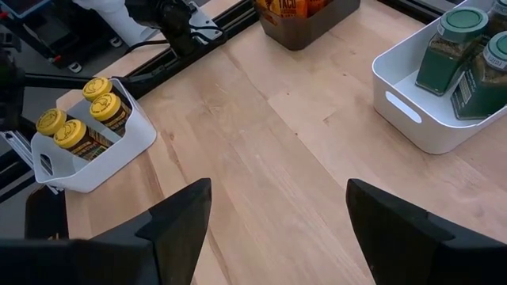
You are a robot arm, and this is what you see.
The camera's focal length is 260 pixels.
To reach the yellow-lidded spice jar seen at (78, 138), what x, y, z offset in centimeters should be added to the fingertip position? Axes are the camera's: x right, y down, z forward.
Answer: (-28.6, -2.6, 28.9)
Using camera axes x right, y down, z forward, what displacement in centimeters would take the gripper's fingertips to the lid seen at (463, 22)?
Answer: (22.7, -15.5, 17.9)
